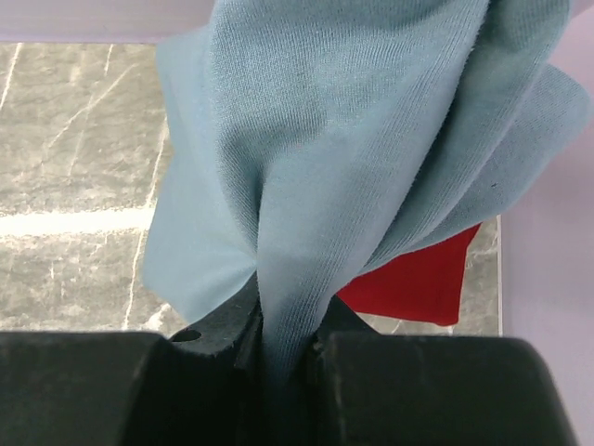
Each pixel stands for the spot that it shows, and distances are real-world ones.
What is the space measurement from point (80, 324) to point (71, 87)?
226 millimetres

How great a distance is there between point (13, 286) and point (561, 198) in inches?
20.74

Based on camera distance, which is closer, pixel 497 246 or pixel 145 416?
pixel 145 416

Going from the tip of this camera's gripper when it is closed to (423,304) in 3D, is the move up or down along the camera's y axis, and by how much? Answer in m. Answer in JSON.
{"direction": "down", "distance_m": 0.063}

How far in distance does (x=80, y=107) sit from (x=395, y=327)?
0.385 meters

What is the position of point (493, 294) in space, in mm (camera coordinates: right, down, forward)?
(210, 81, 404)

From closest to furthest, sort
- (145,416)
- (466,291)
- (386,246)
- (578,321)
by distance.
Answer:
(145,416)
(386,246)
(578,321)
(466,291)

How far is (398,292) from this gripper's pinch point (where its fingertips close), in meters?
0.234

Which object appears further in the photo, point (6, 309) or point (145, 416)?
point (6, 309)

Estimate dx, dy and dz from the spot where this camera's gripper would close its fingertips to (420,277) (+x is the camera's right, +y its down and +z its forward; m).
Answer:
(0.119, 0.037, 0.208)

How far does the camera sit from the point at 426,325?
39.2 centimetres

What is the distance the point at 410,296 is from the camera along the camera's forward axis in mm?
357

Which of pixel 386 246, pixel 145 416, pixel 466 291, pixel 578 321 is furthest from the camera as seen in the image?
pixel 466 291

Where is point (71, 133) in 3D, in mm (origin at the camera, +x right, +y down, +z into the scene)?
(-221, -83, 343)

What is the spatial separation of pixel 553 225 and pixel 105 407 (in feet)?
1.360

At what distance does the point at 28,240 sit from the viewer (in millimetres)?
341

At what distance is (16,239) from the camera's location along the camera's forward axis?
34.0 cm

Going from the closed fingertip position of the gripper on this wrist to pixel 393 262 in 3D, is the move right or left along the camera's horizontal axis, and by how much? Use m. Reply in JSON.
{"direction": "right", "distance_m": 0.092}

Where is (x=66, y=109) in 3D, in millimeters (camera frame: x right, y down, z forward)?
(-225, -106, 341)

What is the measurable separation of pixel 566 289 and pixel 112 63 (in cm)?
47.9

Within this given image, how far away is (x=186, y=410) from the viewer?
0.038 meters

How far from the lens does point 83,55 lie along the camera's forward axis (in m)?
0.342

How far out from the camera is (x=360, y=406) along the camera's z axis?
3.0cm

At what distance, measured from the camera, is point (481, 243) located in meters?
0.400

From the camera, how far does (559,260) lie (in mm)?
346

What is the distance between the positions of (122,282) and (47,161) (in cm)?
13.4

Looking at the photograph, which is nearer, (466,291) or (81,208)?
(81,208)
